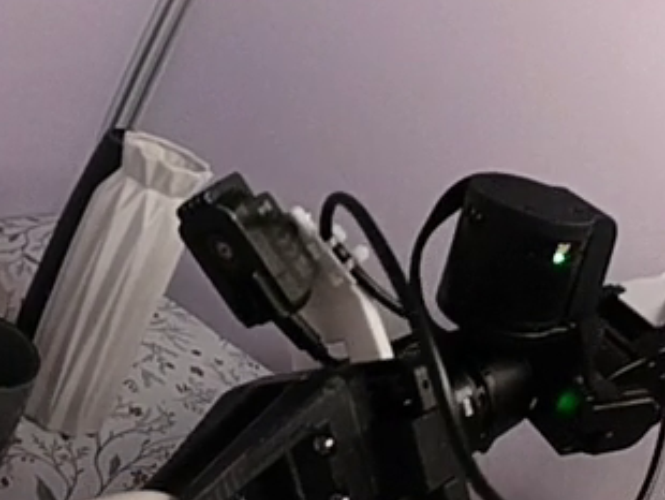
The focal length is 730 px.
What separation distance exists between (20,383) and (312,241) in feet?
1.034

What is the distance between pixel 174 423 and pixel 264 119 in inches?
15.51

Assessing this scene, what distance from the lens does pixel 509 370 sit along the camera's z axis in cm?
31.1

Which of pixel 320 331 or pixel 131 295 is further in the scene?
pixel 131 295

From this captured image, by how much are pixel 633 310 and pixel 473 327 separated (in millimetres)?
117

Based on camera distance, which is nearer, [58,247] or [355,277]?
[355,277]

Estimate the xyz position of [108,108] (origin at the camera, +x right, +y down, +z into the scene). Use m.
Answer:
(-0.292, -0.183, 0.912)

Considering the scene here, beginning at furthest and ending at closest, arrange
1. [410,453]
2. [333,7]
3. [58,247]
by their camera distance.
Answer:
[333,7] → [58,247] → [410,453]

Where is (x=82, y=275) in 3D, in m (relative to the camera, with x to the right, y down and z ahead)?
(-0.181, 0.019, 0.509)

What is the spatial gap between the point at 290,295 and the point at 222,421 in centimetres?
5.1

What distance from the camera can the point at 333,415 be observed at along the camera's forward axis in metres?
0.239

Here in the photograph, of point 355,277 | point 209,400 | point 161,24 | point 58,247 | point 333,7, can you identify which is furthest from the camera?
point 161,24

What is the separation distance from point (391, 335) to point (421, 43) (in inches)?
23.32

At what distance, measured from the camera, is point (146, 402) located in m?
0.655

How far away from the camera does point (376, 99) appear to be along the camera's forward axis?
822mm

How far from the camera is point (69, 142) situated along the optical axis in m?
0.881

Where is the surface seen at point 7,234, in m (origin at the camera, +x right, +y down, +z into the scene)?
(-0.380, -0.016, 0.800)

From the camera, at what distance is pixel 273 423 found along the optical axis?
0.233 m

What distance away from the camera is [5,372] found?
48.8 centimetres

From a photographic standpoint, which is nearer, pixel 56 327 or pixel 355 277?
pixel 355 277

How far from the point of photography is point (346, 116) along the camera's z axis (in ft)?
2.746

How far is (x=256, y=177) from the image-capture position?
88.5 centimetres

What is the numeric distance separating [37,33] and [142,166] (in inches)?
13.66
